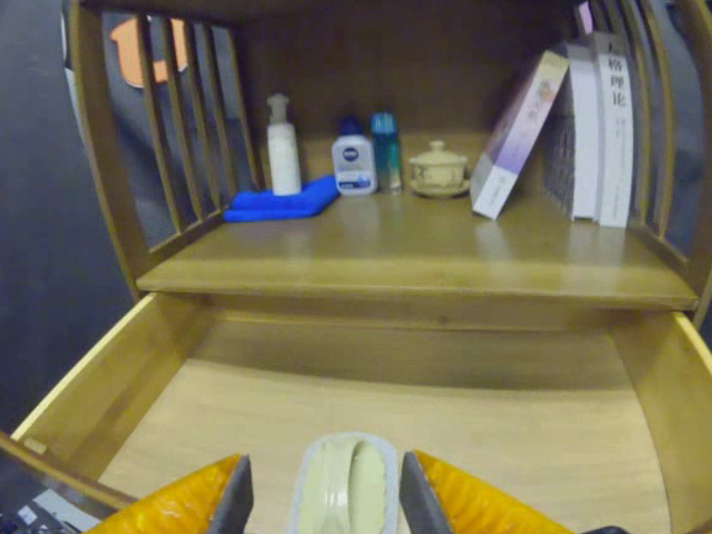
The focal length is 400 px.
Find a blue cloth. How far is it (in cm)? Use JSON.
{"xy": [255, 205], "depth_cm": 52.2}
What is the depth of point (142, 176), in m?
1.041
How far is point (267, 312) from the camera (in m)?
0.482
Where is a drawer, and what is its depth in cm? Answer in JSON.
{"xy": [567, 402], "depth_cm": 30.0}
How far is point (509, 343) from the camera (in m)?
0.385
